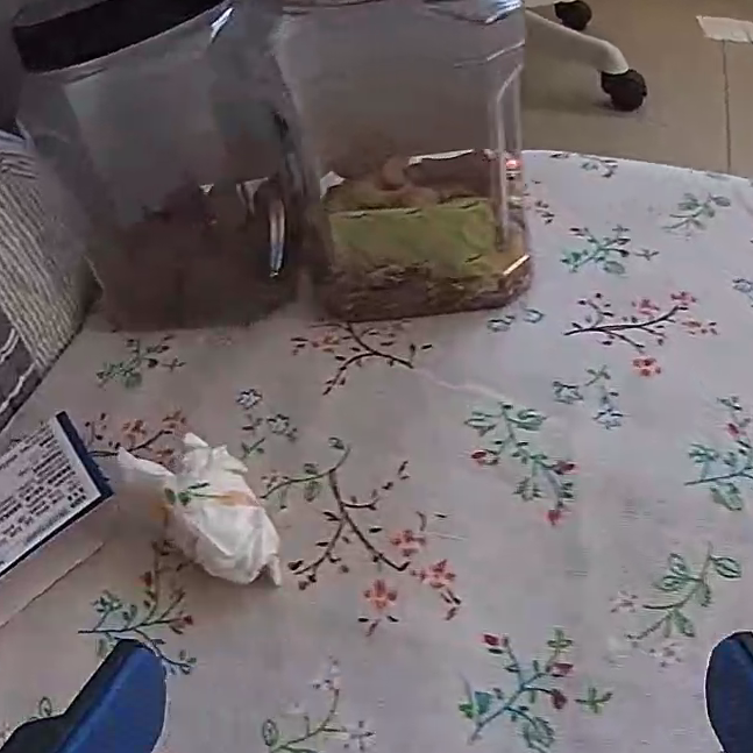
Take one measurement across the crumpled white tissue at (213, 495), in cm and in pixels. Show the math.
True size: about 3.6 cm
Opposite edges: (170, 544), (242, 464)
Size in pixels = sqrt((242 - 170)^2 + (544 - 464)^2) = 108 px
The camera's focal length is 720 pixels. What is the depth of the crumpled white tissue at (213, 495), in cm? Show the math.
Distance = focal length * true size / size in pixels = 720 * 3.6 / 108 = 24.0 cm
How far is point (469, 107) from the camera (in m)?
0.236
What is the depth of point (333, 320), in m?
0.302
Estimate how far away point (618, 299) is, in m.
0.291
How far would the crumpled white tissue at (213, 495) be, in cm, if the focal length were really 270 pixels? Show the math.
Distance = focal length * true size / size in pixels = 270 * 3.6 / 108 = 9.0 cm
